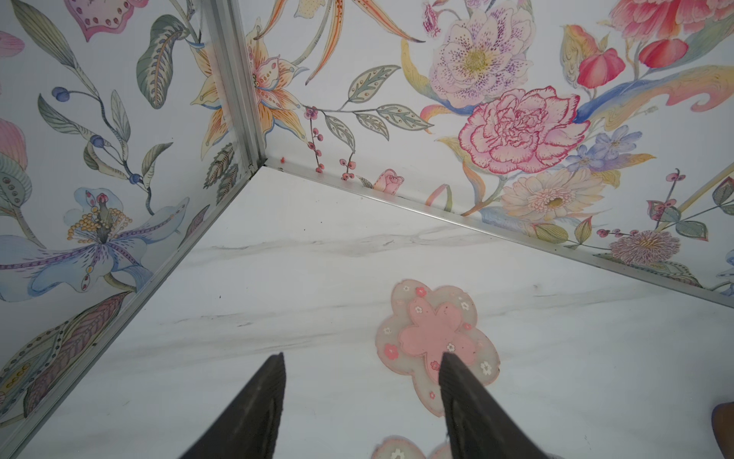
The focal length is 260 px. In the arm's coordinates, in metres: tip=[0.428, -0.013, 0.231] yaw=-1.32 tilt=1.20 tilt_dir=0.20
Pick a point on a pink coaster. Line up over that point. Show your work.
Pink coaster: at (429, 327)
Spot straight below the gripper: (334, 433)
Gap right in the image ~ 0.117 m
Gap up in the image ~ 0.104 m
Image right, in the arm's axes = (cos(yaw), sin(yaw)) = (cos(-1.32), sin(-1.32)) = (0.248, -0.969)
Image up, in the arm's axes = (-sin(yaw), cos(yaw)) = (0.969, 0.248)
Move = gap right * image right + gap up * image up = 0.117 * (0.248, -0.969) + 0.104 * (0.969, 0.248) = (0.130, -0.088) m
Target = tip + move = (0.428, -0.013) + (0.130, -0.088) = (0.558, -0.101) m
Distance to move = sqrt(0.130**2 + (-0.088)**2) = 0.157 m
Already lined up (within 0.02 m)? 0.157 >= 0.02, so no
